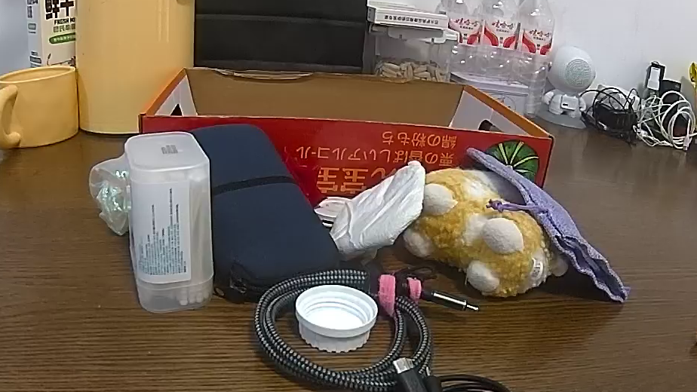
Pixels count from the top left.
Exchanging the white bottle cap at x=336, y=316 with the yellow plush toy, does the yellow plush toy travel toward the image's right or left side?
left
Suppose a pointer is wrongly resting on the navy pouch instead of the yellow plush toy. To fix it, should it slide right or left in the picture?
right
